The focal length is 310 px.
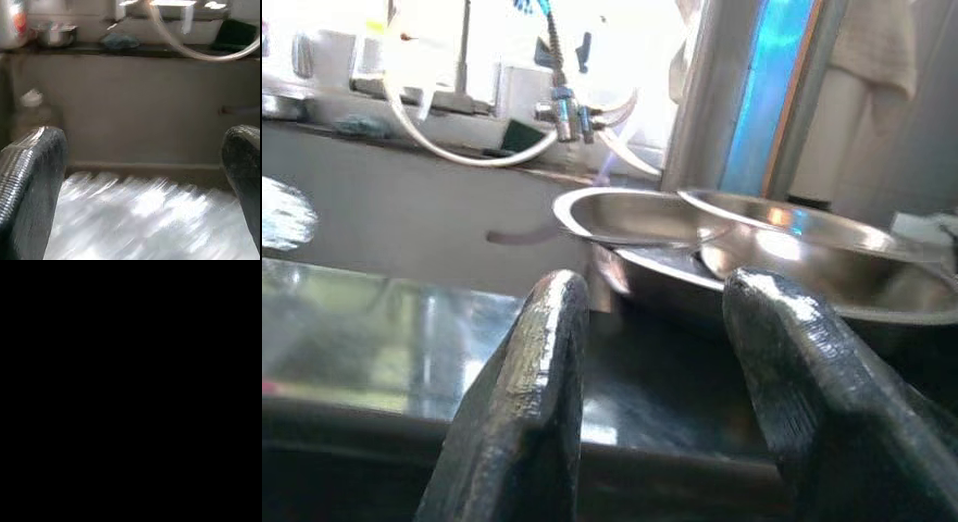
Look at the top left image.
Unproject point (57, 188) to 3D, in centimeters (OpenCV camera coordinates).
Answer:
(-2.2, 1.8, 9.2)

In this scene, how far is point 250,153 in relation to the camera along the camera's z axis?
8.4 cm

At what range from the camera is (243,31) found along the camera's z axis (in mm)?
534

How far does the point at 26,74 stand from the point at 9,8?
0.11 m

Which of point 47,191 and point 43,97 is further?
point 43,97

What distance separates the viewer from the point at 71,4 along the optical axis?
0.52 m

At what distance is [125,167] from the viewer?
592mm

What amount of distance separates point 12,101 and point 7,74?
1.83 inches

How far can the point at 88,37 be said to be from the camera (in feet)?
1.78

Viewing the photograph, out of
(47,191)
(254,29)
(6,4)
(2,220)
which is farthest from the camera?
(254,29)

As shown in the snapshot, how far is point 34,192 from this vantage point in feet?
0.22

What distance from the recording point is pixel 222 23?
1.768ft

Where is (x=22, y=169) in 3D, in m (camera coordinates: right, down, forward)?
(-0.024, 0.009, 0.066)

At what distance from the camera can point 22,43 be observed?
0.50 meters

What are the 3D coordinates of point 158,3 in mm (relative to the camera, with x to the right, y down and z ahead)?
(48, -209, 485)

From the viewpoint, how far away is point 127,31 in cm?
53.2

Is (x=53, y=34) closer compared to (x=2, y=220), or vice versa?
(x=2, y=220)

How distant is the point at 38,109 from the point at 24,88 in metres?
0.06

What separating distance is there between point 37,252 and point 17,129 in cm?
45.7

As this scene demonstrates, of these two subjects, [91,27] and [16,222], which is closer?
[16,222]

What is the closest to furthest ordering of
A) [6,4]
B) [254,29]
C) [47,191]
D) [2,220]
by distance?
[2,220] → [47,191] → [6,4] → [254,29]

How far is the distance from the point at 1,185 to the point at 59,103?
0.50 meters

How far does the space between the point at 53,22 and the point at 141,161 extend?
30.9cm
